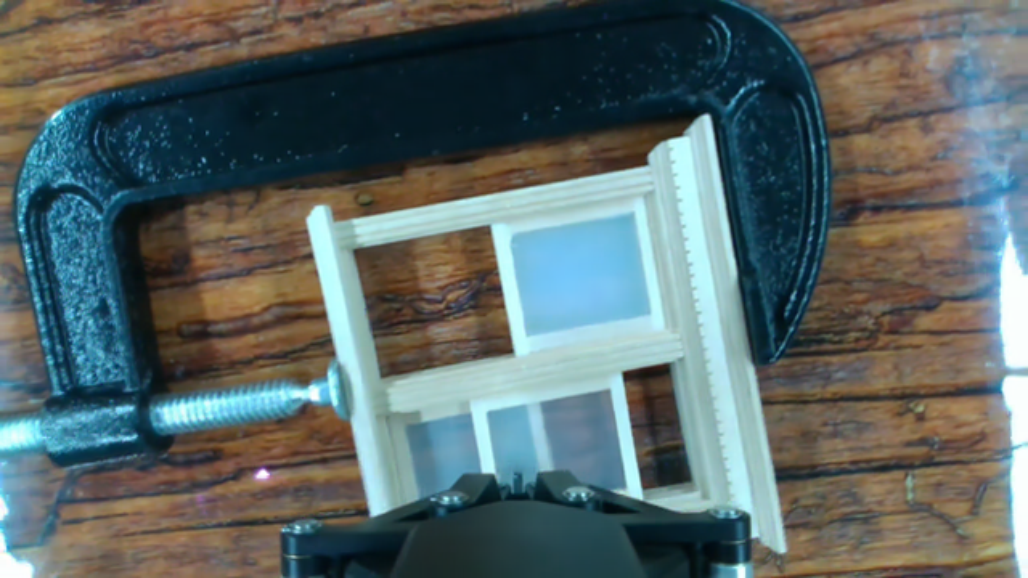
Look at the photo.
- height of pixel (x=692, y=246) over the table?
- 2 cm
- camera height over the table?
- 28 cm
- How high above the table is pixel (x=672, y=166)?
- 2 cm
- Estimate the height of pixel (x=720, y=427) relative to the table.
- 2 cm
